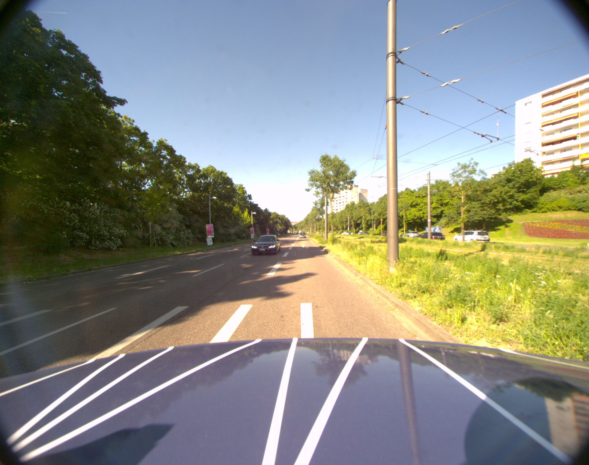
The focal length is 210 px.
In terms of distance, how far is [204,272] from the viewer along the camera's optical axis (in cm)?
933

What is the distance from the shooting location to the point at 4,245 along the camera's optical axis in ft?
35.8

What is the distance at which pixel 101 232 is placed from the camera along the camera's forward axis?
47.9 ft

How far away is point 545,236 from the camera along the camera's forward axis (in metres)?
27.0

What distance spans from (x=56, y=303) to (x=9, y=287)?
405cm

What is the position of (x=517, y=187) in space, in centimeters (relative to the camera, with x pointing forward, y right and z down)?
(3514, 3773, -810)

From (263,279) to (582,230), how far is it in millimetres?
42638

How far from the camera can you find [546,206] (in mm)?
33744

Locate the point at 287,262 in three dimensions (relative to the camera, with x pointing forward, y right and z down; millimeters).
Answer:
(11711, -452, 1551)

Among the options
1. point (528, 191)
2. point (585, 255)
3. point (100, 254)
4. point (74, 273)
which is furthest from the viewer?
point (528, 191)

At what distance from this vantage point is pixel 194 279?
8.04 m

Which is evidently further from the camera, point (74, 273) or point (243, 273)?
point (74, 273)

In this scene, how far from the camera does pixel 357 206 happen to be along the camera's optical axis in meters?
51.5

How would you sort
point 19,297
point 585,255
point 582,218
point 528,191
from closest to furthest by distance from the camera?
point 19,297 < point 585,255 < point 582,218 < point 528,191

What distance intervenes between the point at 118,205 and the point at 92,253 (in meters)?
6.53

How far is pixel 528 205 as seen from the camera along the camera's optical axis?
117ft

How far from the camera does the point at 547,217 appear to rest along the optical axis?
32651 millimetres

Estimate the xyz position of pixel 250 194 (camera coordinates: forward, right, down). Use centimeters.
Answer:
(5825, -1264, -1142)

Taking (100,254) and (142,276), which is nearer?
(142,276)

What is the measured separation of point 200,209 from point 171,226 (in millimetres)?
9864

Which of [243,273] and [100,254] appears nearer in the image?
[243,273]

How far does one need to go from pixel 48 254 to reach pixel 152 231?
9145 mm

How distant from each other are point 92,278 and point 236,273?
617 centimetres
